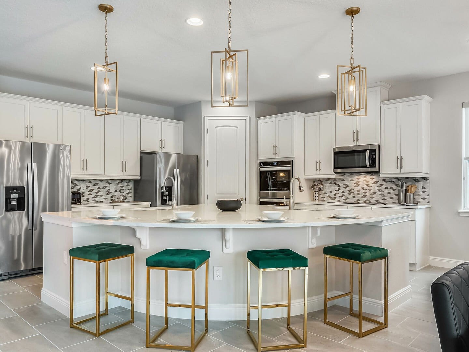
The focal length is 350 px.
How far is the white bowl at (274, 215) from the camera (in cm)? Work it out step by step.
Endpoints: (262, 212), (283, 213)
Physical size: about 15.6 cm
Size in the image = sqrt((283 - 262)^2 + (213 - 212)^2) = 21 px
Distance from the camera = focal length * physical size / size in the image = 350 * 15.6 / 21 = 260.0 cm
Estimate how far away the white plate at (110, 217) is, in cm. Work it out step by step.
Endpoints: (95, 217), (125, 216)
Physical size: about 23.1 cm
Size in the image = sqrt((125 - 95)^2 + (217 - 216)^2) = 30 px
Distance from the camera = focal length * physical size / size in the image = 350 * 23.1 / 30 = 269.5 cm
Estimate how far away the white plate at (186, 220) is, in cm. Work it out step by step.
Endpoints: (169, 220), (199, 219)
Physical size: about 21.9 cm
Size in the image = sqrt((199 - 169)^2 + (220 - 219)^2) = 30 px
Distance from the camera = focal length * physical size / size in the image = 350 * 21.9 / 30 = 255.5 cm
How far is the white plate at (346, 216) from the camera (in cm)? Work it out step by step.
Endpoints: (330, 216), (358, 216)
Physical size: about 22.8 cm
Size in the image = 358 - 330 = 28 px
Distance from the camera = focal length * physical size / size in the image = 350 * 22.8 / 28 = 285.0 cm
